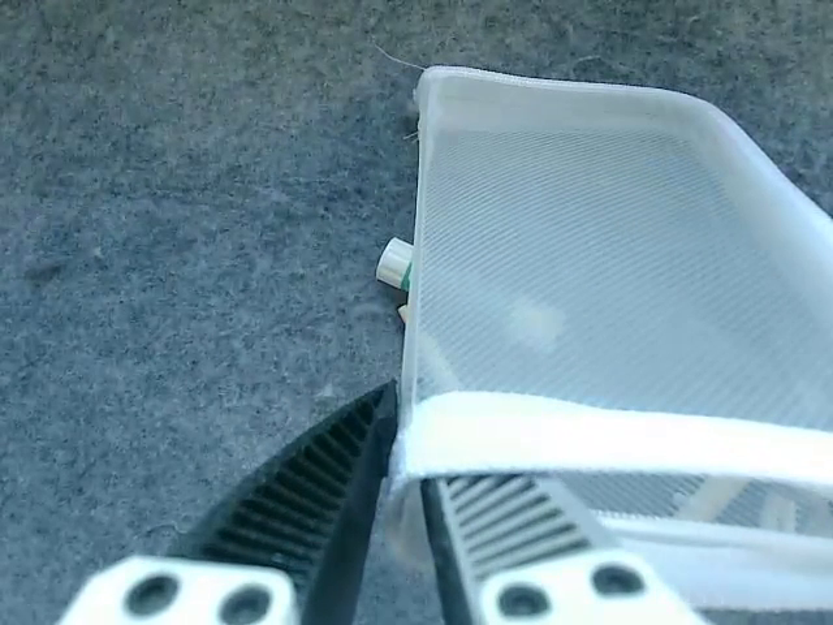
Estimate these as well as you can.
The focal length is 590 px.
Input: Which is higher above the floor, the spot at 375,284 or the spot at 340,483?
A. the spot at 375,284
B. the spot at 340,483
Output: B. the spot at 340,483
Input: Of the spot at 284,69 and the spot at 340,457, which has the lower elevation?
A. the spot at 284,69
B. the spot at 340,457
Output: A. the spot at 284,69
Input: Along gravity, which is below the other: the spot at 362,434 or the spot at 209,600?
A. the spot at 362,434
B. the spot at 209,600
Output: A. the spot at 362,434
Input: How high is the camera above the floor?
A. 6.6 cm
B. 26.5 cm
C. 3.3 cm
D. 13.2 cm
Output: B. 26.5 cm
